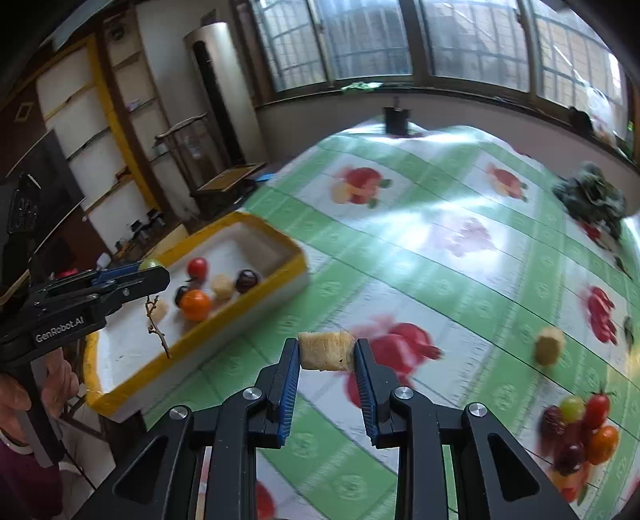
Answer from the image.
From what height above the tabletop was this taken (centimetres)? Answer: About 19.3 centimeters.
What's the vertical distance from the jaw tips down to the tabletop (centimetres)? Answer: About 7.5 centimeters.
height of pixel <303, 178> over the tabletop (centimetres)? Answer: About 3.1 centimeters.
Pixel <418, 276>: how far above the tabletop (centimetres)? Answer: About 0.0 centimeters.
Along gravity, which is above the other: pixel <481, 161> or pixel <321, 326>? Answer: Pixel <481, 161>.
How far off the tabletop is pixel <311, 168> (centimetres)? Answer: About 3.8 centimeters.
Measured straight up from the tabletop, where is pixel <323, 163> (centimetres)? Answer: About 4.1 centimeters.
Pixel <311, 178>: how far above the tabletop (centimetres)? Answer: About 3.0 centimeters.
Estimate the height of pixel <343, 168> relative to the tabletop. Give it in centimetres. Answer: About 3.6 centimeters.
